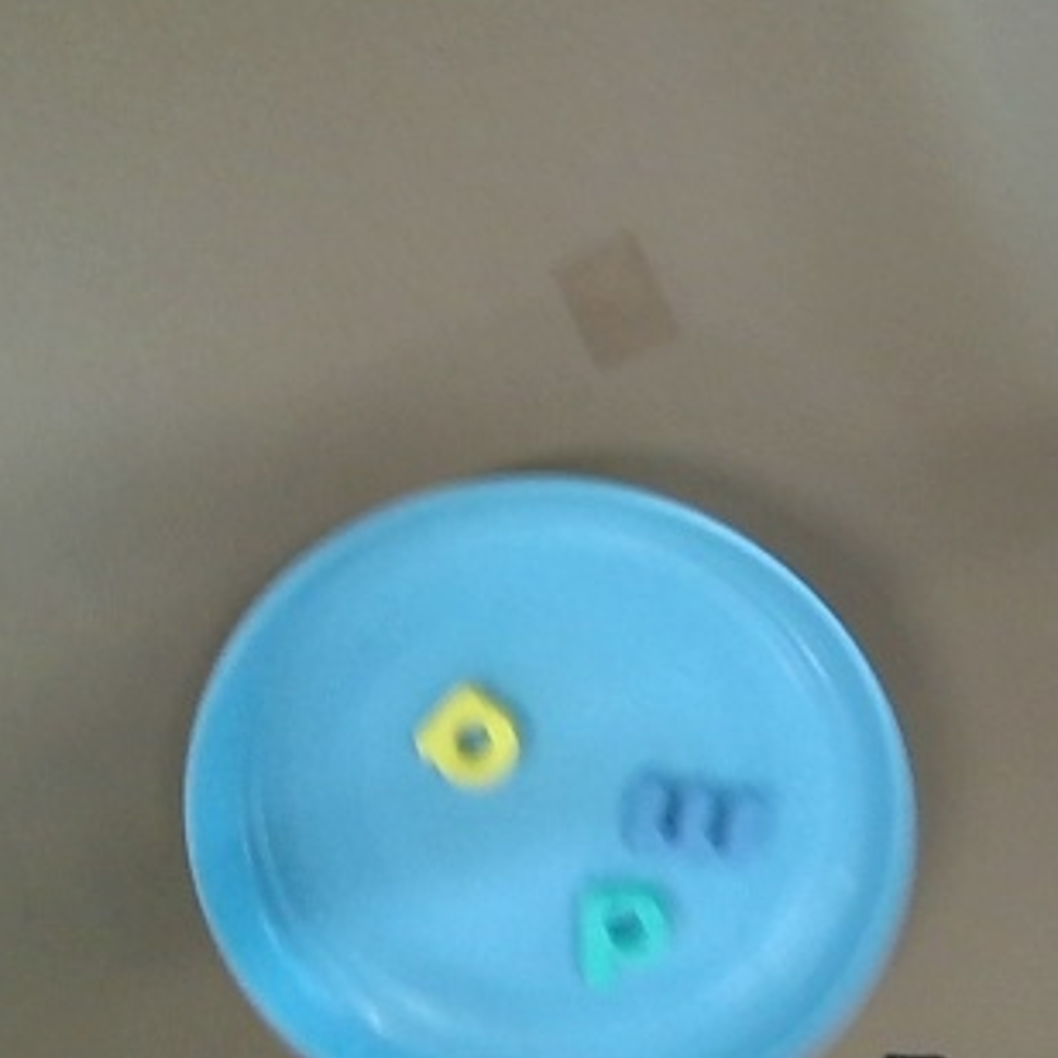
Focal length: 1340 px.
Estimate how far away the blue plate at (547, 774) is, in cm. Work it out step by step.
Actual size ≈ 19.7 cm
Edges: (187, 814), (912, 814)
Apparent size = 912 − 187 = 725 px
Distance from the camera = focal length × actual size / apparent size = 1340 × 19.7 / 725 = 36.4 cm
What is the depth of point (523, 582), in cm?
36.2
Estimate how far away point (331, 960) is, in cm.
38.8
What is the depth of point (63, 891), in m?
0.398
